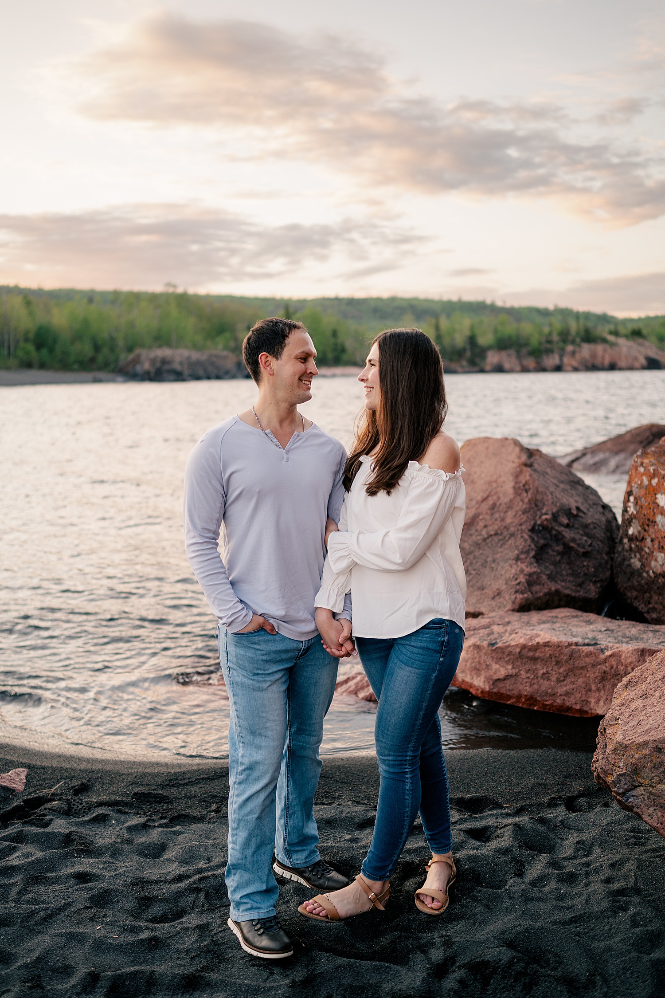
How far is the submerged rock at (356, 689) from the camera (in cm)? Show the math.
Edge pixels: (335, 690), (377, 699)
Physical size ≈ 37.0 cm
Size in the image = sqrt((377 - 335)^2 + (699 - 690)^2) = 43 px
Focal length ≈ 770 px
Distance from the camera = focal length * physical size / size in the image = 770 * 37.0 / 43 = 662.6 cm
